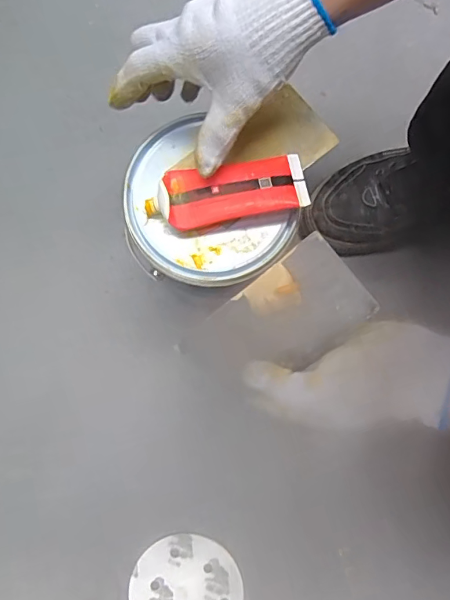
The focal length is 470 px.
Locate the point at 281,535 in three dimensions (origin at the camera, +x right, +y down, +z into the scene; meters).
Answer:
(0.063, 0.261, 0.519)

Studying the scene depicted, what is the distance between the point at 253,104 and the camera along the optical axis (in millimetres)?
338

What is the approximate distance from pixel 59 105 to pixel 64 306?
261 mm

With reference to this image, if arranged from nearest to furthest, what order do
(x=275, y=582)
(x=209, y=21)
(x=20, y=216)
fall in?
(x=209, y=21) < (x=275, y=582) < (x=20, y=216)

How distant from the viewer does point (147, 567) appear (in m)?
0.510

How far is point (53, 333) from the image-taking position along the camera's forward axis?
1.828 feet

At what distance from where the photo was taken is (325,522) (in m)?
0.523

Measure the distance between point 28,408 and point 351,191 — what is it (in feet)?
1.455

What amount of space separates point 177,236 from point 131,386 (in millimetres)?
219

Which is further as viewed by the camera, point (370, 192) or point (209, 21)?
point (370, 192)

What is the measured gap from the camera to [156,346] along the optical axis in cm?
54.4

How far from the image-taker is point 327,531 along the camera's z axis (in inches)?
20.47

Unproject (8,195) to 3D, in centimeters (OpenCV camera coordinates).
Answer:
(-26.8, -12.9, 58.2)

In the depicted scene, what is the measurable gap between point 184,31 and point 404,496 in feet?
1.675

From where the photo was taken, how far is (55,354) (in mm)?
553

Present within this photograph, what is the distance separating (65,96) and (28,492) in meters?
0.483

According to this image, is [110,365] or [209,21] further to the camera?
[110,365]

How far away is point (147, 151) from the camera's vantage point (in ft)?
1.352

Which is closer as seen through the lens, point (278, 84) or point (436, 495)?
point (278, 84)

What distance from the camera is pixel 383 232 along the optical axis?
20.39 inches

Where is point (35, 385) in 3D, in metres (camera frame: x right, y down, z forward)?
(-0.219, 0.098, 0.544)

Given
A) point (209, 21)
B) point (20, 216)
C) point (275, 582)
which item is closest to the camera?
point (209, 21)

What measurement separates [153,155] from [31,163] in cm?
25.8
